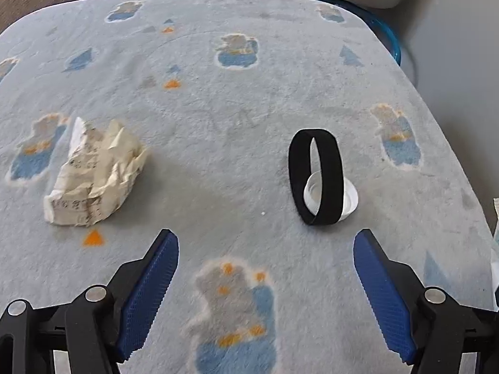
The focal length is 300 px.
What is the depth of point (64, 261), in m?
0.157
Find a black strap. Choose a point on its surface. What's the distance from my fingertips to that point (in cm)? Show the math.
Where the fingertips would meet: pixel (265, 243), depth ≈ 13.1 cm
Black strap: pixel (300, 166), depth ≈ 21.4 cm
Ahead = object depth - fingertip depth = 21.4 - 13.1 = 8.3 cm
Right of the fingertips ≈ 2.5 cm
Down from the fingertips ≈ -3.5 cm
Distance = √(ahead² + right² + down²) = √(8.3² + 2.5² + (-3.5)²) = 9.3 cm
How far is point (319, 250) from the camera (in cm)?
19.2
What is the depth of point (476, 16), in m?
0.507
